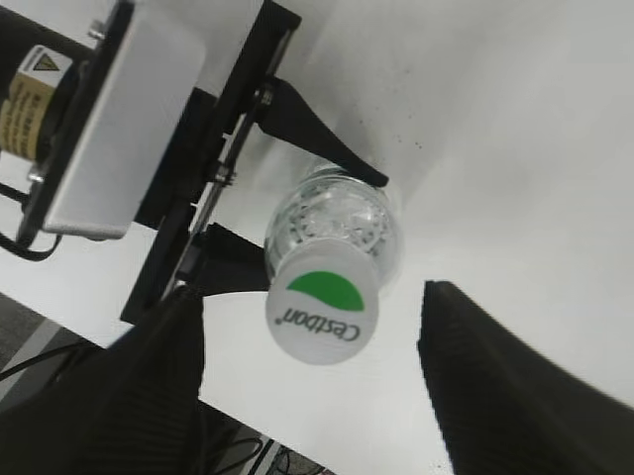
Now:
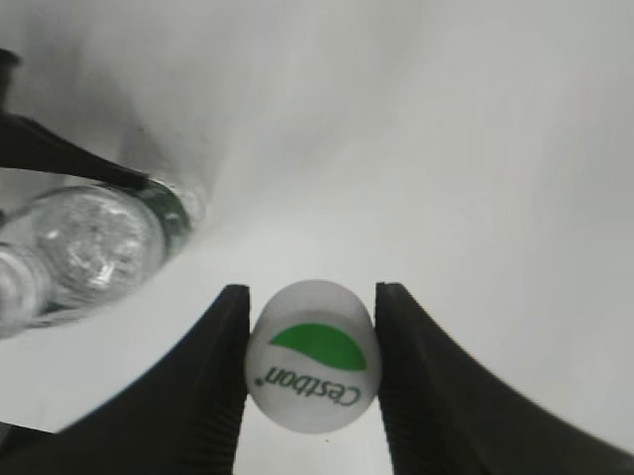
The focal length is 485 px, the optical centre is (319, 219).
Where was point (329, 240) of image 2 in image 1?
[502, 296]
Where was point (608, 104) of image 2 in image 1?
out of view
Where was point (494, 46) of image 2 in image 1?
out of view
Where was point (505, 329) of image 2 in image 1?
out of view
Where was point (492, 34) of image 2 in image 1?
out of view
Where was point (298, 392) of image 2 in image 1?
moved
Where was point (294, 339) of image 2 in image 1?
moved
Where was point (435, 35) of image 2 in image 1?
out of view
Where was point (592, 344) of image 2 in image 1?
out of view
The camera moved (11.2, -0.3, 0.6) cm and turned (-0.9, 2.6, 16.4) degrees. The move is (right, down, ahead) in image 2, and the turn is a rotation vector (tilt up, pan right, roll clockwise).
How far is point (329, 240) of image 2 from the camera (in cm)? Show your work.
In image 1: (502, 296)
Lens distortion: small
With the camera's turn undone = (502, 296) rotated by (0.9, -2.6, -16.4) degrees = (490, 236)
Parallax in x = 490 - 329 = 161 px
Pixels from centre = 490 - 319 = 171 px
Depth = (focal length * move right - pixels from centre * move ahead) / parallax = (485 * 11.2 - 171 * 0.6) / 161 = (5432 - 102.6) / 161 = 5329.4 / 161 = 33.1 cm
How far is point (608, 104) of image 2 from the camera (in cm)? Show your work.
In image 1: out of view, so can't triangulate
Depth ≈ 31.6 cm
